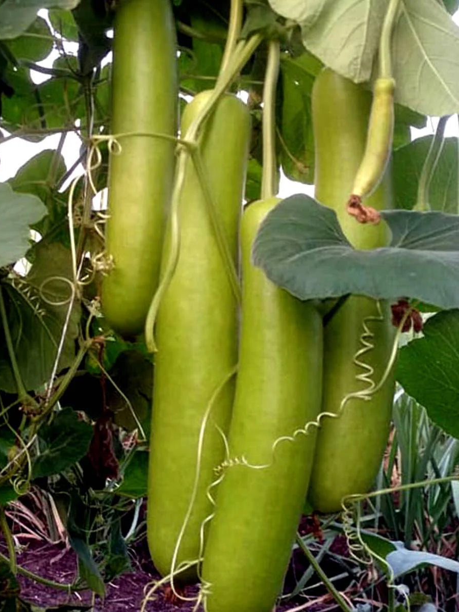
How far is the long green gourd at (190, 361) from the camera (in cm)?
44.5
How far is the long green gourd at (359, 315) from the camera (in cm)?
43.8
